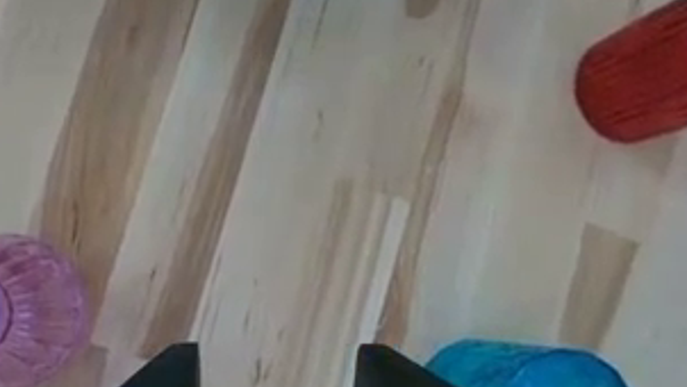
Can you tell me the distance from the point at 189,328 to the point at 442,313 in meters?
0.127

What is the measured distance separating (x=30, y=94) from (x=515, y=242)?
254 mm

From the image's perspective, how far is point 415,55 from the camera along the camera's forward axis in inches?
15.61

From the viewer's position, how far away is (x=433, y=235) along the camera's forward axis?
0.385m

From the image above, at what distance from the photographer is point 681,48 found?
35.0 cm

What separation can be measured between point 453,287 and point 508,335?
38 mm

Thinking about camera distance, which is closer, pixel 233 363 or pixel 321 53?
pixel 233 363

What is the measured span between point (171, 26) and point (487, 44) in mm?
165

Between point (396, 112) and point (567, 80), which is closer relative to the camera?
point (396, 112)

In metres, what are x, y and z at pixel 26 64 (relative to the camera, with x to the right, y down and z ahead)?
(-0.152, -0.062, 0.340)

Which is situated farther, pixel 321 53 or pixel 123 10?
pixel 321 53

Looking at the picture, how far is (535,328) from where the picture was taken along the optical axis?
15.46 inches

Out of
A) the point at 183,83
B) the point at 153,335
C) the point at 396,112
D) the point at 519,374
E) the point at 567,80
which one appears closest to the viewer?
the point at 519,374

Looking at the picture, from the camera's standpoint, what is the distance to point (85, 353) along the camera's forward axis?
32.8cm

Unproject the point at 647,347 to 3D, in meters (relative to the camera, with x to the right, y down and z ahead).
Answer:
(0.156, 0.081, 0.408)

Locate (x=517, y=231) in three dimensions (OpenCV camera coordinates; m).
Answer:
(0.087, 0.020, 0.398)

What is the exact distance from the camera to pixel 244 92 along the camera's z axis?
368 millimetres

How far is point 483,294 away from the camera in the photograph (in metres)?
0.388

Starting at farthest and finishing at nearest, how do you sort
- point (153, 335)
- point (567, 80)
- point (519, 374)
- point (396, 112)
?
point (567, 80) → point (396, 112) → point (153, 335) → point (519, 374)

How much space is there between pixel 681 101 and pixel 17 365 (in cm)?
30.9

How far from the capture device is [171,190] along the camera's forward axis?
0.351m

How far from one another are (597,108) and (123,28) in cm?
24.4

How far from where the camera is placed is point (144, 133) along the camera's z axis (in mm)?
351
